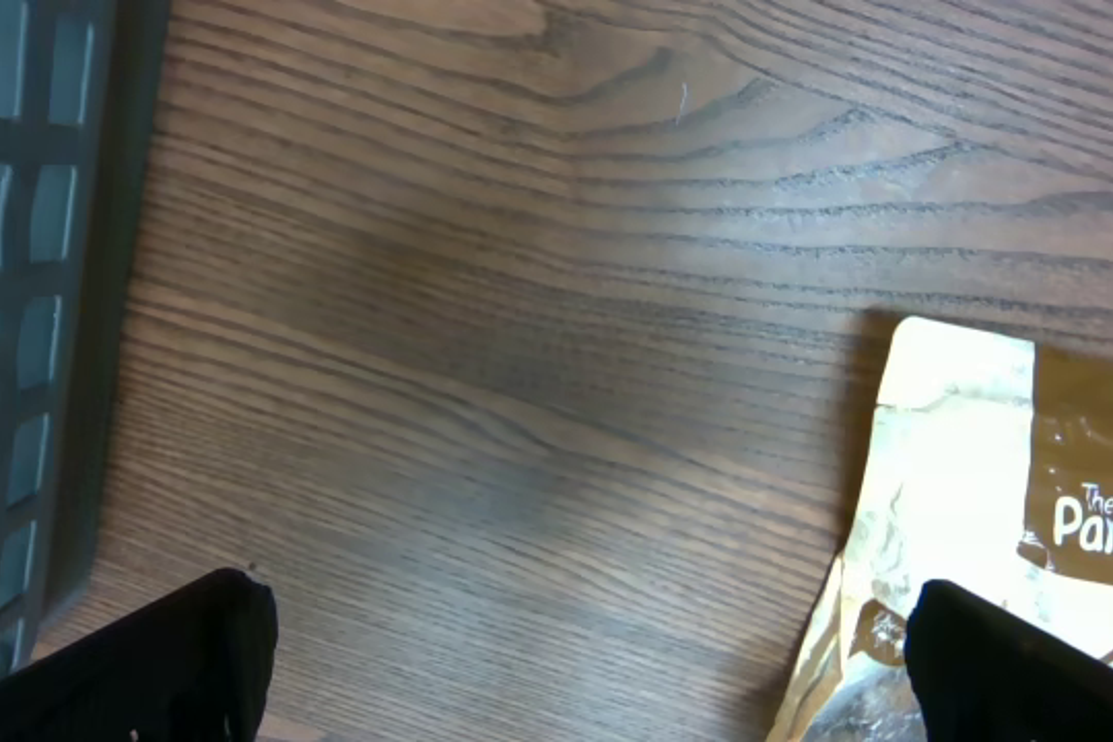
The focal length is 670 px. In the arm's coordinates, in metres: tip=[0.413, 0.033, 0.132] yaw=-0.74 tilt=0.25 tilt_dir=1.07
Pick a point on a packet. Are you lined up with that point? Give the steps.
Packet: at (1050, 487)
Going straight down, the gripper lands at: (606, 385)
Error right in the image ~ 0.129 m
Error up in the image ~ -0.019 m
Image right, in the arm's axes = (cos(yaw), sin(yaw)) = (cos(-0.74), sin(-0.74)) = (0.738, -0.674)
Image up, in the arm's axes = (-sin(yaw), cos(yaw)) = (0.674, 0.738)
Move = error right * image right + error up * image up = 0.129 * (0.738, -0.674) + (-0.019) * (0.674, 0.738) = (0.082, -0.101) m
New position = tip + move = (0.413, 0.033) + (0.082, -0.101) = (0.495, -0.068) m
Distance to move = sqrt(0.082**2 + (-0.101)**2) = 0.130 m
Lined up (within 0.02 m)? 0.130 >= 0.02, so no
